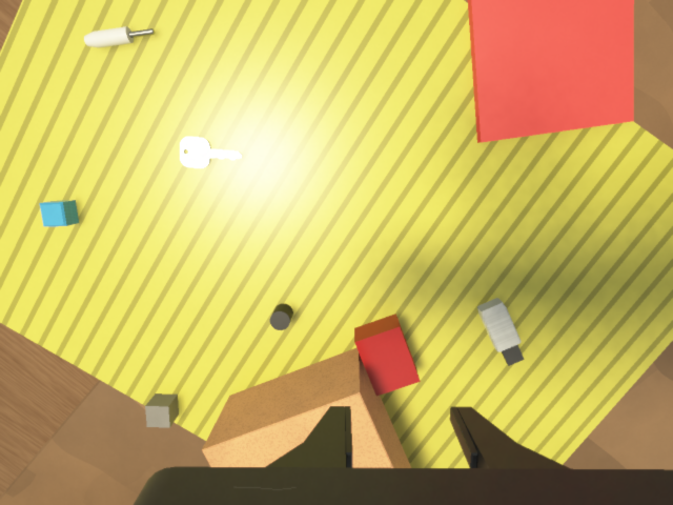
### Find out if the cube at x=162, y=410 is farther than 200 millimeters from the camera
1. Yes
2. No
1.

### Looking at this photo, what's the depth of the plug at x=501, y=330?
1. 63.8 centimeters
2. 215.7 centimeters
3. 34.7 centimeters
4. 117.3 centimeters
3.

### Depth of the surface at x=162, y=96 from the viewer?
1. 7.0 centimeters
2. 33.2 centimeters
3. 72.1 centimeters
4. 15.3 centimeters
2.

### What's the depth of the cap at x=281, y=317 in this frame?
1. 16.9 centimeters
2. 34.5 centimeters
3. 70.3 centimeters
2.

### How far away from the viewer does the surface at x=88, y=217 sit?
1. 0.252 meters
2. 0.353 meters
2.

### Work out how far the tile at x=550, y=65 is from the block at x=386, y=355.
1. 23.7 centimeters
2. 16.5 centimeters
1.

